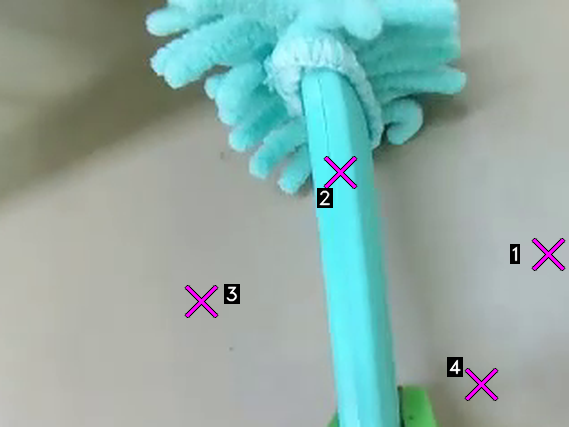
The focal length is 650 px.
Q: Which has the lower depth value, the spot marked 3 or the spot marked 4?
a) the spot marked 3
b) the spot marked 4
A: b)
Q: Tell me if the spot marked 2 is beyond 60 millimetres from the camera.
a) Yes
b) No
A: a)
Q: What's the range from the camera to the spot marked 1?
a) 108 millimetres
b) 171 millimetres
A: b)
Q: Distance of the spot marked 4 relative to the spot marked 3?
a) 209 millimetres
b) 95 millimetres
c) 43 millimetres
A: b)
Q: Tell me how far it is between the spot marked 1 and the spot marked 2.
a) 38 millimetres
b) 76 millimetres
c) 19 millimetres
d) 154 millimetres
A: b)
